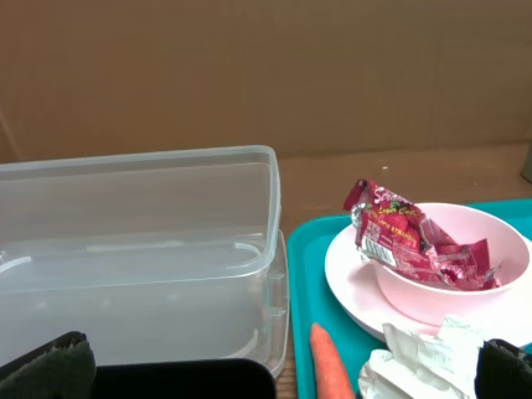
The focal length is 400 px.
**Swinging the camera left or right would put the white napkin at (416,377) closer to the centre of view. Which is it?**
right

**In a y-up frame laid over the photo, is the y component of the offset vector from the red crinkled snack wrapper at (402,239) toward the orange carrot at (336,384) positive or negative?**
negative

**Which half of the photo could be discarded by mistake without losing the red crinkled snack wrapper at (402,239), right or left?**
left

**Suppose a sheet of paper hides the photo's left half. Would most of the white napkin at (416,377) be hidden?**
no

